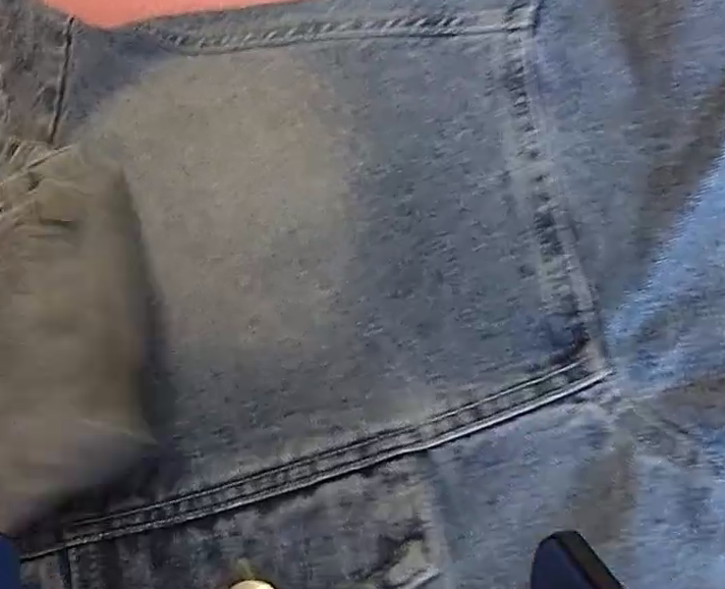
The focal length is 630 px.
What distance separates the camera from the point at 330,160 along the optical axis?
22.4 cm

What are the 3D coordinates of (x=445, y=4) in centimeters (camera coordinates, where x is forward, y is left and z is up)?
(24.2, -3.8, 12.2)

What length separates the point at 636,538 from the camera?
154 millimetres

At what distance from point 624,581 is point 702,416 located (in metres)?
0.053

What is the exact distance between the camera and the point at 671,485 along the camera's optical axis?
0.520 ft

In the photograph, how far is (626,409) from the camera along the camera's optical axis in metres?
0.171

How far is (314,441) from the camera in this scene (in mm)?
185

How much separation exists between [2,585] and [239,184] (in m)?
0.168

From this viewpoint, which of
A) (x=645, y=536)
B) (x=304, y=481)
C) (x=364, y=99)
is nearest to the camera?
(x=645, y=536)

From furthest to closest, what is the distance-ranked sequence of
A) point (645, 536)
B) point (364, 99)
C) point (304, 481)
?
point (364, 99) > point (304, 481) > point (645, 536)

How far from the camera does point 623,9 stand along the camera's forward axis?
209 millimetres

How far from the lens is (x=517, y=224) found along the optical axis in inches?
7.91

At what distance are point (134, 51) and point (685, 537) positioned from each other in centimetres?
28.8

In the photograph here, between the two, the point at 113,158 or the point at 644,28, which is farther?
the point at 113,158

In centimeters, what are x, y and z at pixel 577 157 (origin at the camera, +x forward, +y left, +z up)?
(20.4, -7.5, 4.8)

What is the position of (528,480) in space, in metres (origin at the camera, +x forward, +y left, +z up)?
(0.169, -0.049, -0.052)

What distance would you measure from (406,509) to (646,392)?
0.079m

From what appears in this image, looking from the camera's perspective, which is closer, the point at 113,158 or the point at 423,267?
the point at 423,267

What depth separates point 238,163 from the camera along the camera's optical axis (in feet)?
0.762

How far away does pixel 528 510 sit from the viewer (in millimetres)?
166

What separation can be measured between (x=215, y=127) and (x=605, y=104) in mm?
151

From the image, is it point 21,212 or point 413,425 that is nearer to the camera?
point 413,425

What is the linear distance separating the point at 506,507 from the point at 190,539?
3.82 inches
